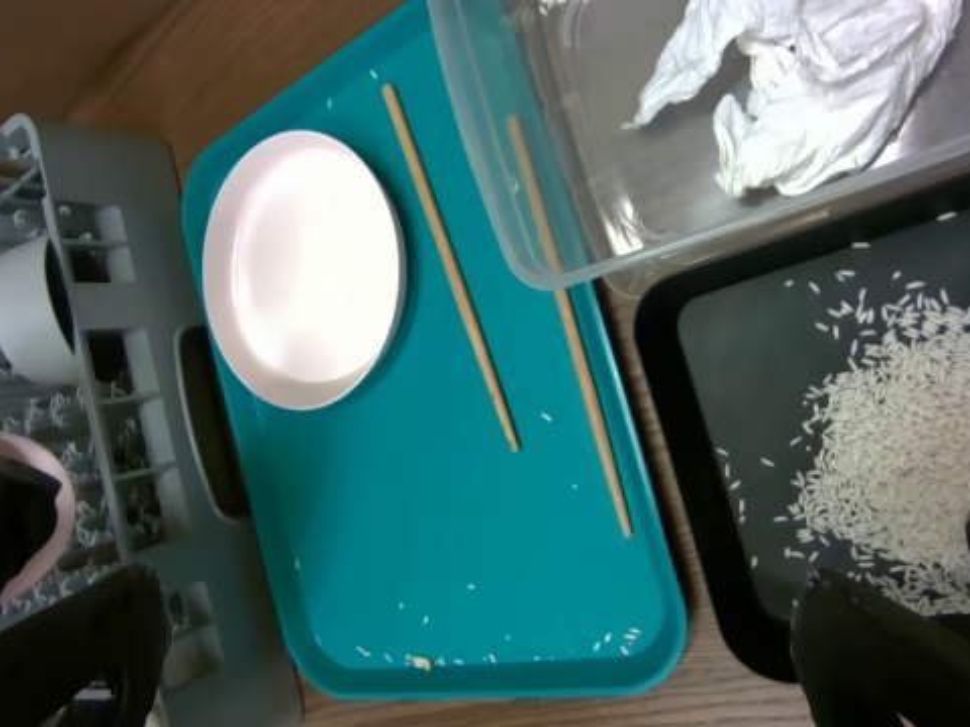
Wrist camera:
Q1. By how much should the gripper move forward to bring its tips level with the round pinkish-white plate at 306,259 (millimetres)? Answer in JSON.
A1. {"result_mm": 376}

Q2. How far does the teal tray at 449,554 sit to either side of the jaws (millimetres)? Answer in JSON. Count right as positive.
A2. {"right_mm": -19}

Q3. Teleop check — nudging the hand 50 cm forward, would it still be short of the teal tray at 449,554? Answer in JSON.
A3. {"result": false}

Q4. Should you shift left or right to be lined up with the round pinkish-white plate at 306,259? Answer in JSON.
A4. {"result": "left"}

